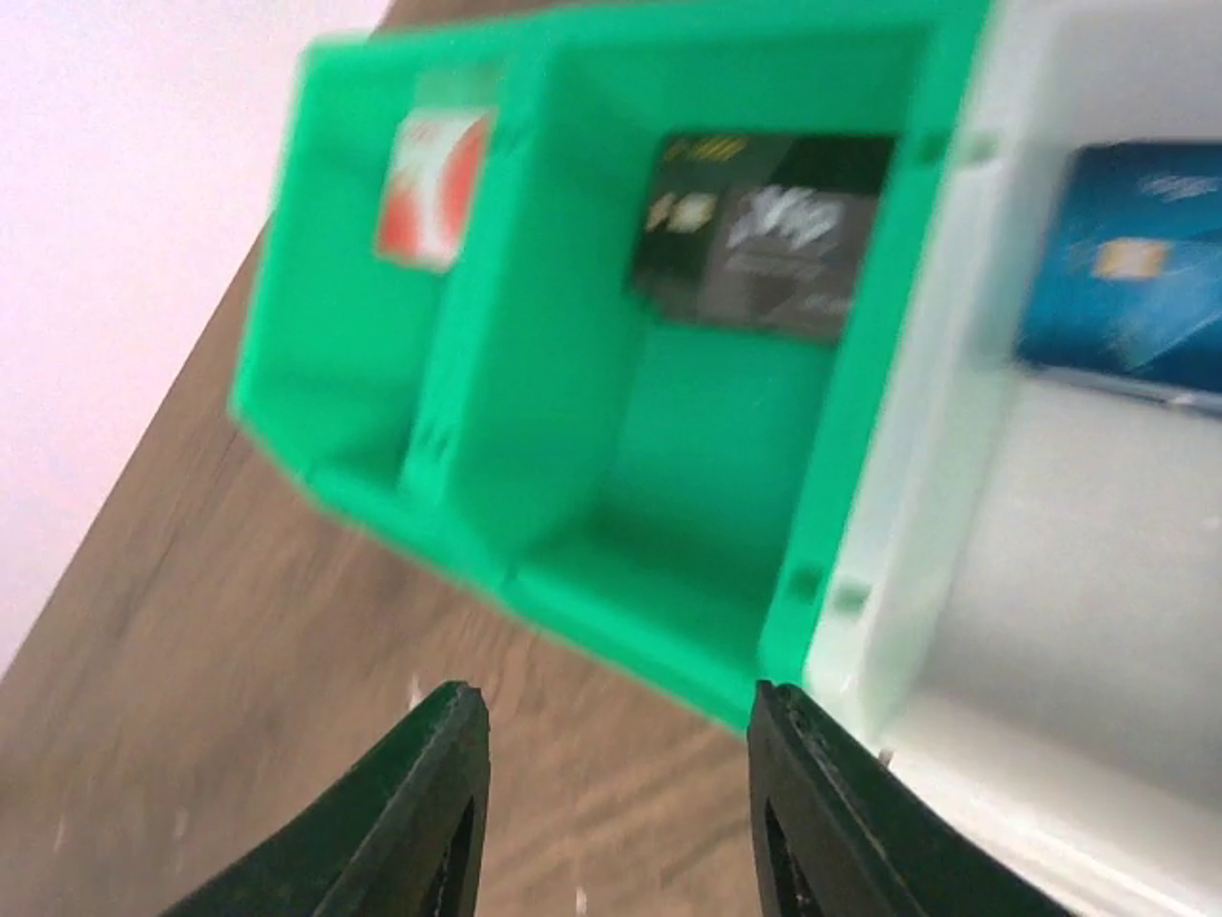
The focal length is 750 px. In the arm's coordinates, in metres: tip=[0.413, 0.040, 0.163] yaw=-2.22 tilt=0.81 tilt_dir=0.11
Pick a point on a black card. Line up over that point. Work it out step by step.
Black card: at (757, 224)
Where the gripper would land: (814, 662)
Offset right in the image ~ -0.033 m
Offset up in the image ~ 0.118 m
Image right, in the arm's axes = (cos(yaw), sin(yaw)) = (cos(-2.22), sin(-2.22)) = (-0.605, -0.797)
Image up, in the arm's axes = (-sin(yaw), cos(yaw)) = (0.797, -0.605)
Move = offset right * image right + offset up * image up = -0.033 * (-0.605, -0.797) + 0.118 * (0.797, -0.605) = (0.114, -0.045) m
New position = tip + move = (0.413, 0.040) + (0.114, -0.045) = (0.527, -0.005) m
Length of the move = sqrt(0.114**2 + (-0.045)**2) = 0.123 m
Lined up to begin with (within 0.02 m)? 0.123 >= 0.02, so no
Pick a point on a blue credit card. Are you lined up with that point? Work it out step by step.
Blue credit card: at (1127, 297)
Where the gripper would land: (814, 662)
Offset right in the image ~ 0.056 m
Offset up in the image ~ 0.079 m
Image right, in the arm's axes = (cos(yaw), sin(yaw)) = (cos(-2.22), sin(-2.22)) = (-0.605, -0.797)
Image up, in the arm's axes = (-sin(yaw), cos(yaw)) = (0.797, -0.605)
Move = offset right * image right + offset up * image up = 0.056 * (-0.605, -0.797) + 0.079 * (0.797, -0.605) = (0.029, -0.092) m
New position = tip + move = (0.413, 0.040) + (0.029, -0.092) = (0.442, -0.052) m
Length of the move = sqrt(0.029**2 + (-0.092)**2) = 0.096 m
Lined up (within 0.02 m)? 0.096 >= 0.02, so no
